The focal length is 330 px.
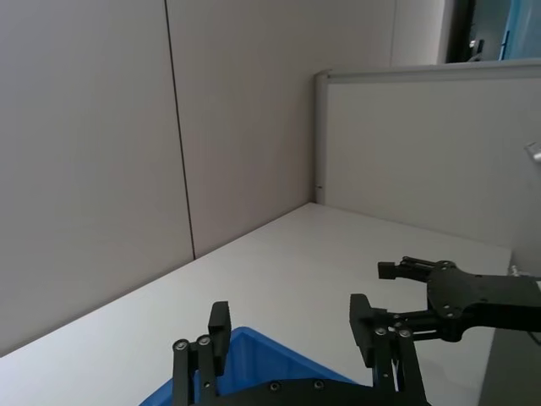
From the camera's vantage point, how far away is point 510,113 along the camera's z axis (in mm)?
615

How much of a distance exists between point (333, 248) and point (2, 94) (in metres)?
0.58

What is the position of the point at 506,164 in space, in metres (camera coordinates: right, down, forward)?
(0.454, -0.065, 0.638)

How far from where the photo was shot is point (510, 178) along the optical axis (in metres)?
0.64

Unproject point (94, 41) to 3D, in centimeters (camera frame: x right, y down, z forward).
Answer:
(-23.9, -21.1, 44.3)

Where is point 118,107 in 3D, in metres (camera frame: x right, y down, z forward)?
(-0.223, -0.131, 0.483)

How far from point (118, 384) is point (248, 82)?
0.56 m

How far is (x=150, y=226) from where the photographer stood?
22.02 inches

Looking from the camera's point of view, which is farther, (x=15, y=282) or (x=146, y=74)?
(x=146, y=74)

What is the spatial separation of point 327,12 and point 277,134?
1.168 ft

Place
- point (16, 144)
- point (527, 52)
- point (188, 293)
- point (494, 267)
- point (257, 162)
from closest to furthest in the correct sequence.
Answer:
1. point (16, 144)
2. point (188, 293)
3. point (494, 267)
4. point (257, 162)
5. point (527, 52)

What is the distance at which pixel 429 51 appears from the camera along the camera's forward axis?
153.0 centimetres

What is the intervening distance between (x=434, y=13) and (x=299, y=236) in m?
1.37

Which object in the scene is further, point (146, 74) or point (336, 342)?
point (146, 74)

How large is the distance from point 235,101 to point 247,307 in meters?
0.39

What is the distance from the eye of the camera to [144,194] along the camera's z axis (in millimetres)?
541

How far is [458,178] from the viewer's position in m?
0.70

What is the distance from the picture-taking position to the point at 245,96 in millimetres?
680

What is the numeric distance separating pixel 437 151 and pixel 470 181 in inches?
3.51

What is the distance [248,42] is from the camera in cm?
65.8

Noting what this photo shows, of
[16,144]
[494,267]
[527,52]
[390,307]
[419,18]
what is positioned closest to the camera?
[16,144]

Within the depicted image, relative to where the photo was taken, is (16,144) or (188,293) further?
(188,293)

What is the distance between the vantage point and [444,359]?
0.41m
